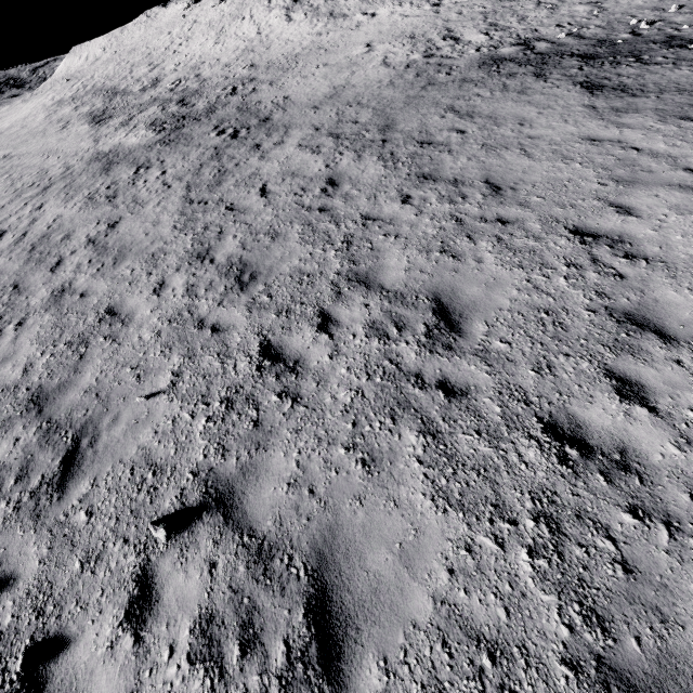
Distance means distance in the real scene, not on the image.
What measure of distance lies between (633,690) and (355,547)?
7.51 ft

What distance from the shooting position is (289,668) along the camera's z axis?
2.97 m

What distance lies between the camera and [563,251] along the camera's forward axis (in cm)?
587

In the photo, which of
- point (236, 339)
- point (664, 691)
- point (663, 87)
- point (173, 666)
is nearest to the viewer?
point (664, 691)

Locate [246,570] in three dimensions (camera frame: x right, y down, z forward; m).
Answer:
(-1.02, 2.28, 3.54)

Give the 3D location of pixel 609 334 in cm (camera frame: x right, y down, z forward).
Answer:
(350, -17, 462)

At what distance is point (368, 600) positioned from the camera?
125 inches

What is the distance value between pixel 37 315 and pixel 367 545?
8642mm

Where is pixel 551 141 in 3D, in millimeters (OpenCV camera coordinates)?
(5126, -5126, 8656)

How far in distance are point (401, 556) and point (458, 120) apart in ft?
39.2

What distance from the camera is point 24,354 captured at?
6.79m

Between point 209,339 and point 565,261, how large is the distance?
6.13 meters

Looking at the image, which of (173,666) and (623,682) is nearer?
(623,682)

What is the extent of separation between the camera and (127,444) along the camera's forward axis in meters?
4.87

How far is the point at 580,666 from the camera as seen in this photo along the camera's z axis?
2.67 metres

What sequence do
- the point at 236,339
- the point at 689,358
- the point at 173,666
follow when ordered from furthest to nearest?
the point at 236,339 → the point at 689,358 → the point at 173,666

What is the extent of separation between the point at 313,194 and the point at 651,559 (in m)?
9.11

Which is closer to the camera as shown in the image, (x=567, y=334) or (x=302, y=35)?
(x=567, y=334)

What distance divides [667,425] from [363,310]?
406 centimetres

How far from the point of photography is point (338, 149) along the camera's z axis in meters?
10.8

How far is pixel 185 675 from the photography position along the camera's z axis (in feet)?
10.1

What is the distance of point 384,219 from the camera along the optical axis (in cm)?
759

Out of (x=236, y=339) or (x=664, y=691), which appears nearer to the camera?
(x=664, y=691)
